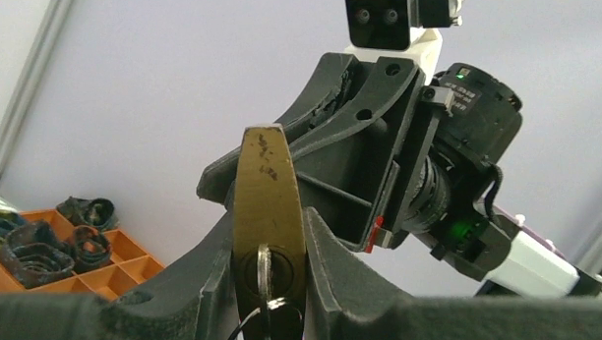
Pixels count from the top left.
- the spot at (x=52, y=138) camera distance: 80.9 centimeters
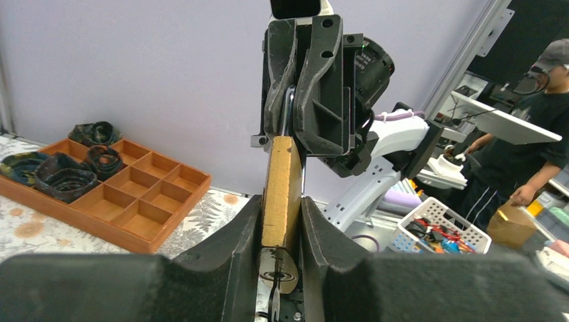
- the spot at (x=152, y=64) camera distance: 68.2 centimeters
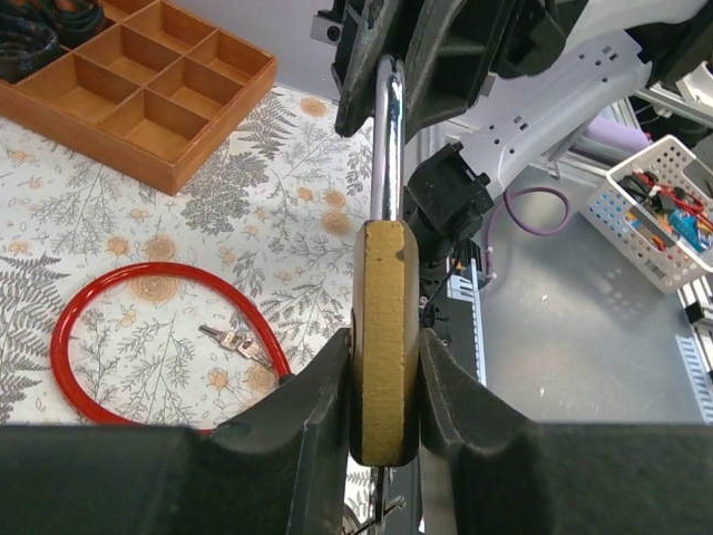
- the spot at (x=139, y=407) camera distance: 41.7 centimeters
